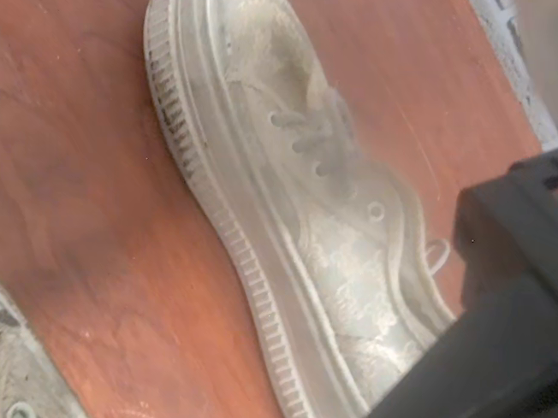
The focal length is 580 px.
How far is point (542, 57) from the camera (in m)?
0.063
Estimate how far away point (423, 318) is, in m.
0.254
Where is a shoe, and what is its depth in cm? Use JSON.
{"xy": [315, 215], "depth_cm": 25.5}
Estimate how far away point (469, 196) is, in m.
0.123
